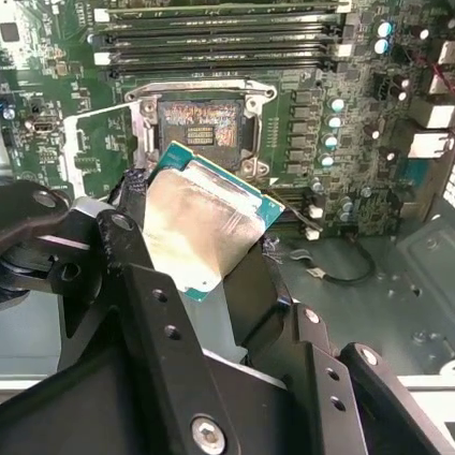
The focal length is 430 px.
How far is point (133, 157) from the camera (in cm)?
31.4
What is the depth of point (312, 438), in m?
0.07
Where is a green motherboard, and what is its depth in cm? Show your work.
Location: (294, 92)
Endpoints: (2, 116), (410, 116)
Size in the image = 410 − 2 = 408 px
Physical size ≈ 28.3 cm
Depth = focal length × physical size / size in the image = 430 × 28.3 / 408 = 29.8 cm
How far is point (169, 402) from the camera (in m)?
0.06
